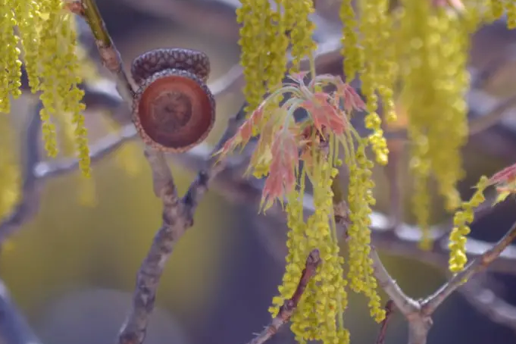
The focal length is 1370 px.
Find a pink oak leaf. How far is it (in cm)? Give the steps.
Position in the image: (281, 167)
Edges: (269, 204), (289, 129)
Size in pixels = √((289 − 269)² + (204 − 129)²) = 78 px
Physical size ≈ 1.5 cm
Distance = focal length × physical size ÷ size in pixels = 1370 × 1.5 ÷ 78 = 26.3 cm
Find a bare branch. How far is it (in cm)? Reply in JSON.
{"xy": [471, 269], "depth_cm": 27.6}
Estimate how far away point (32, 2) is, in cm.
25.5
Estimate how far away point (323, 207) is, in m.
0.25
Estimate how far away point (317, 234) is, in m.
0.25
